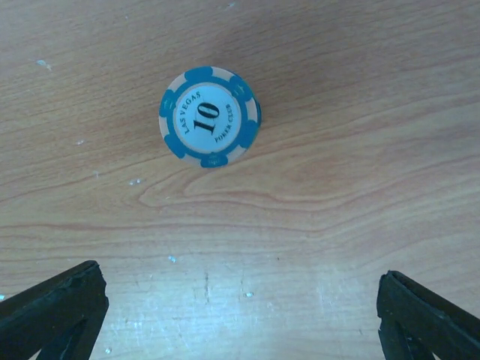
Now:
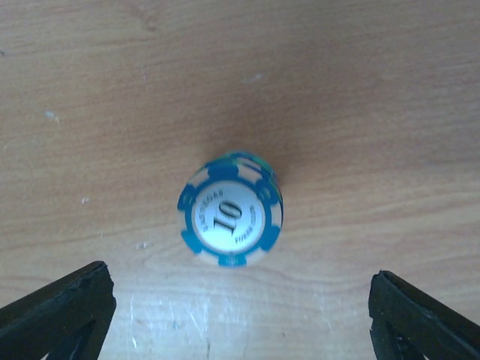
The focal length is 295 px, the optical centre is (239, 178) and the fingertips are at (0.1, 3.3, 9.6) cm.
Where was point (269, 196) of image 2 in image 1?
[243, 92]
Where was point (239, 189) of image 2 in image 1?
[215, 89]
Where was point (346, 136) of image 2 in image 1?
[321, 53]
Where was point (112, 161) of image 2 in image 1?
[102, 101]
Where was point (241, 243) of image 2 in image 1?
[221, 142]
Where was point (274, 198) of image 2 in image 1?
[247, 94]
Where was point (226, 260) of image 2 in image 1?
[209, 161]
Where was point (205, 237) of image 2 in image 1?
[186, 139]
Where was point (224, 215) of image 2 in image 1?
[203, 117]
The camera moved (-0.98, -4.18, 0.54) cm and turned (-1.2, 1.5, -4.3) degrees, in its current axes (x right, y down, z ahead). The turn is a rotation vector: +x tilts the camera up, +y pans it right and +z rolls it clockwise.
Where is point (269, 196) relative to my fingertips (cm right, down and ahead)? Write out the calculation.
In image 1: (243, 92)
Lens distortion: small
With the camera's turn undone = (243, 92) rotated by (1.2, -1.5, 4.3) degrees = (242, 86)
Parallax in y = 86 - 196 = -110 px
Pixels from centre = 86 - 178 = -92 px
Depth = (focal length × move down - pixels from centre × move ahead) / parallax = (295 × (-4.18) - (-92) × 0.54) / (-110) = (-1233.1 - (-49.68)) / (-110) = -1183.42 / (-110) = 10.8 cm
Right of the camera = (x - centre x) × depth / focal length = (269 - 239) × 10.8 / 295 = 1.1 cm
Down from the camera = (y - centre y) × depth / focal length = (196 - 178) × 10.8 / 295 = 0.7 cm
From the fingertips = (right, down, depth) - fingertips = (1.1, 0.7, 10.8) - (0.1, 3.3, 9.6) = (1.0, -2.6, 1.2) cm
Would the fingertips close on that exact spot? no
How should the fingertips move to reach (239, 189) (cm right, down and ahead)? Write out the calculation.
In image 1: (215, 89)
Lens distortion: small
With the camera's turn undone = (215, 89) rotated by (1.2, -1.5, 4.3) degrees = (214, 80)
Parallax in y = 80 - 189 = -109 px
Pixels from centre = 80 - 178 = -98 px
Depth = (focal length × move down - pixels from centre × move ahead) / parallax = (295 × (-4.18) - (-98) × 0.54) / (-109) = (-1233.1 - (-52.92)) / (-109) = -1180.18 / (-109) = 10.8 cm
Right of the camera = (x - centre x) × depth / focal length = (239 - 239) × 10.8 / 295 = 0.0 cm
Down from the camera = (y - centre y) × depth / focal length = (189 - 178) × 10.8 / 295 = 0.4 cm
From the fingertips = (right, down, depth) - fingertips = (0.0, 0.4, 10.8) - (0.1, 3.3, 9.6) = (-0.1, -2.9, 1.2) cm
Would the fingertips close on that exact spot? no
